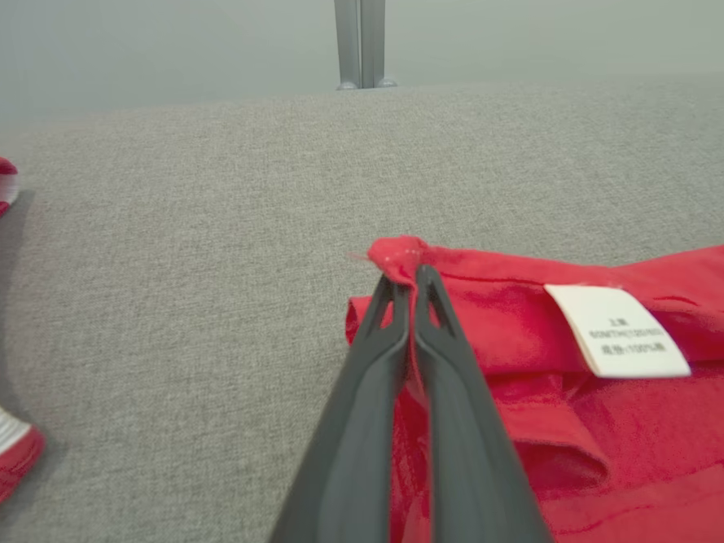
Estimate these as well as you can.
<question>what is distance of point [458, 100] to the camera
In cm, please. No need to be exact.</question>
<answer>Maybe 32 cm.</answer>
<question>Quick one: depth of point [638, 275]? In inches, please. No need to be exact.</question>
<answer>I'd estimate 6 in.</answer>
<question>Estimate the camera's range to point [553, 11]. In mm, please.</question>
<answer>About 609 mm.</answer>
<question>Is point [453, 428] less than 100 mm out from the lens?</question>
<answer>yes</answer>
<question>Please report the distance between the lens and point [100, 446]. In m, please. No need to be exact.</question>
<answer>Depth: 0.14 m.</answer>
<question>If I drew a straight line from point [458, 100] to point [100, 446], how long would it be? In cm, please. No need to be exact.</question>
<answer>That's roughly 32 cm.</answer>
